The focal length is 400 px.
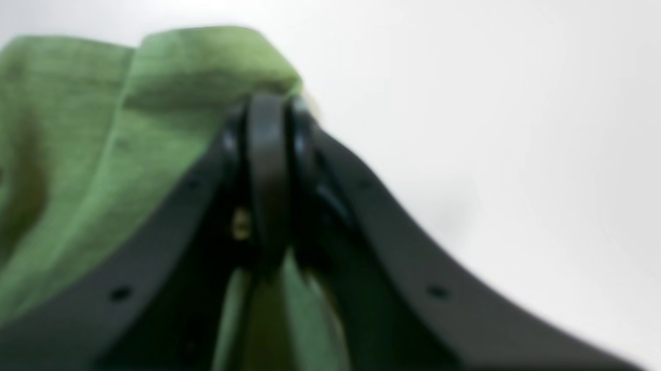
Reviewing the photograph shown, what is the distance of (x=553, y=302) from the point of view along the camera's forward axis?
0.409 ft

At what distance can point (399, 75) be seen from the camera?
4.82 inches

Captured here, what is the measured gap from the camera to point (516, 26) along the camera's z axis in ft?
0.40

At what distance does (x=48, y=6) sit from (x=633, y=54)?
18.2 centimetres

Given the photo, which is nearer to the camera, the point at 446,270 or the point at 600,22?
the point at 446,270

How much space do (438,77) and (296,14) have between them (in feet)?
0.15

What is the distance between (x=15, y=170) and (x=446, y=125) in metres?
0.14

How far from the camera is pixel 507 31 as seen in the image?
0.398 feet

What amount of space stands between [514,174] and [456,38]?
0.04m

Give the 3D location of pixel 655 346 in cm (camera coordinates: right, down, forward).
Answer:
(8.9, 4.4, 12.5)

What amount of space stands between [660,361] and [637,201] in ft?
0.15

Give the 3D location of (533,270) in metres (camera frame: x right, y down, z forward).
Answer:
(0.057, 0.024, 0.124)

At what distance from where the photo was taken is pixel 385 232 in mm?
73

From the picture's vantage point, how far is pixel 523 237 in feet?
0.41

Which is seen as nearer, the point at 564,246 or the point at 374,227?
the point at 374,227

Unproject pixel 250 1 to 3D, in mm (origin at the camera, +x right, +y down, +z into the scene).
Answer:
(-25, -58, 122)

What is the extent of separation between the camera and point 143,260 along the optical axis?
6.2 cm

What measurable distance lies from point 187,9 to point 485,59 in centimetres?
9.3

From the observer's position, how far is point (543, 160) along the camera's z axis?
0.403 ft

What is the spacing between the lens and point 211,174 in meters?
0.09
